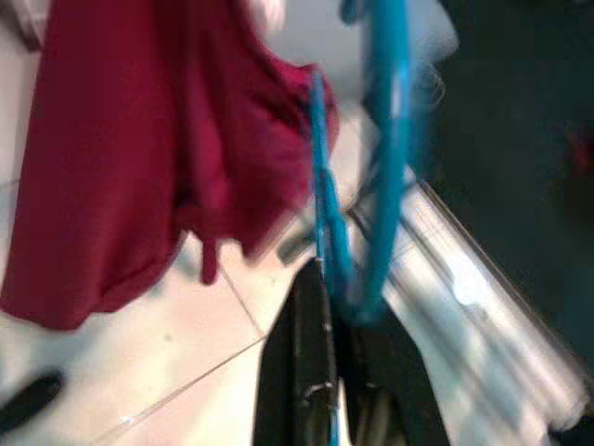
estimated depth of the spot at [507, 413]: 91.5 cm
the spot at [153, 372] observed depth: 78.2 cm
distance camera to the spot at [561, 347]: 101.9 cm
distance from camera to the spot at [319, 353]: 7.0 cm
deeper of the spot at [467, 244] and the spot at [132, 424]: the spot at [467, 244]
